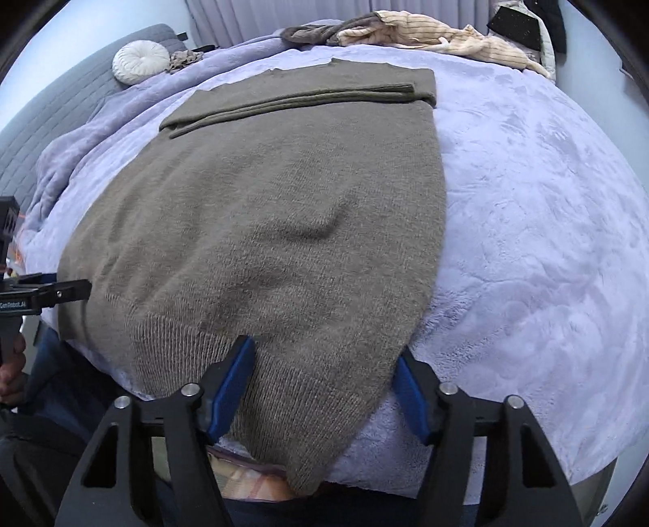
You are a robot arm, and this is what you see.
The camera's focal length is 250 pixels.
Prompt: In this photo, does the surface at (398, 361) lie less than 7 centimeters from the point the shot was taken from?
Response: no

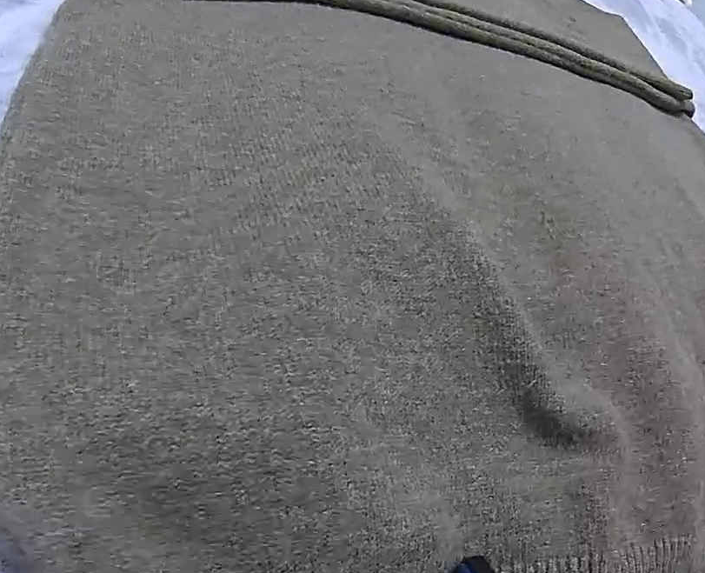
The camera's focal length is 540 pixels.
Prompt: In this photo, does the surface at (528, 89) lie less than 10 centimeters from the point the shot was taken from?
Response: no

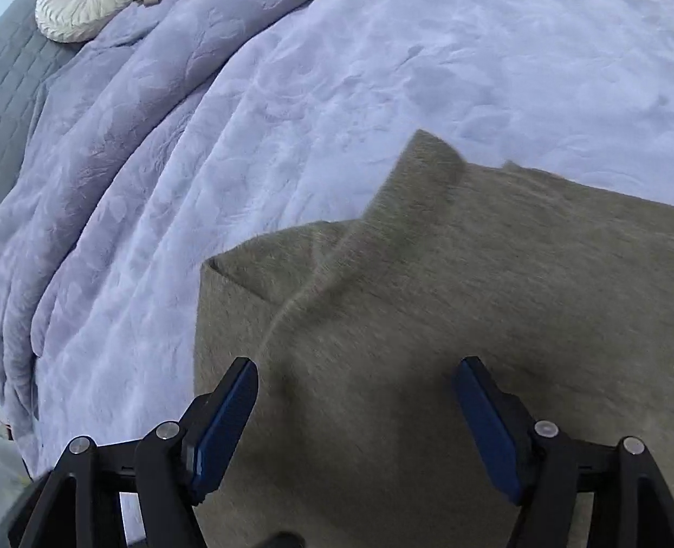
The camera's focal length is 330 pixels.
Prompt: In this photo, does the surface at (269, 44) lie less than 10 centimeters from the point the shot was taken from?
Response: no

